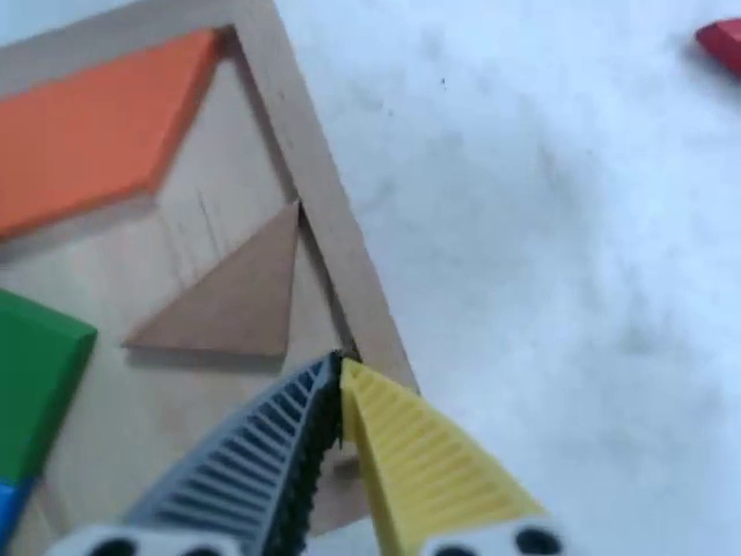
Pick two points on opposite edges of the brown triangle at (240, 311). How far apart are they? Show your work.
True size ≈ 2.6 cm
Opposite edges: (208, 271), (280, 360)
Apparent size = √((280 - 208)² + (360 - 271)²) = 114 px
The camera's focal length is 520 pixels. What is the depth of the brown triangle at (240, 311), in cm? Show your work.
Depth = focal length · true size / apparent size = 520 · 2.6 / 114 = 11.9 cm
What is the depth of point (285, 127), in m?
0.117
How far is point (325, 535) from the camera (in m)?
0.127
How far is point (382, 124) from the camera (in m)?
0.124
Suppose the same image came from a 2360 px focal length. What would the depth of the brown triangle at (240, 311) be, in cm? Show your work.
Depth = focal length · true size / apparent size = 2360 · 2.6 / 114 = 53.8 cm
